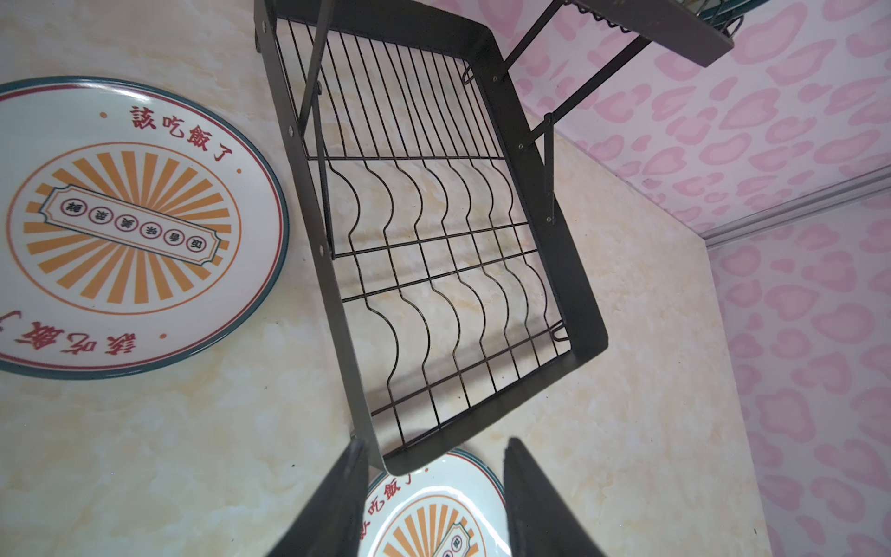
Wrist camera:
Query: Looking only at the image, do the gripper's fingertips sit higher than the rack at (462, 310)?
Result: no
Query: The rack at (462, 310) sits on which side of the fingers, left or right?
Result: right
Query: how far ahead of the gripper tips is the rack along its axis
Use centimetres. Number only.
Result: 22.5
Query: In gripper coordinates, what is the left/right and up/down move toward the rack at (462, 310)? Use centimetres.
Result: 2.9 to the right / 9.5 down
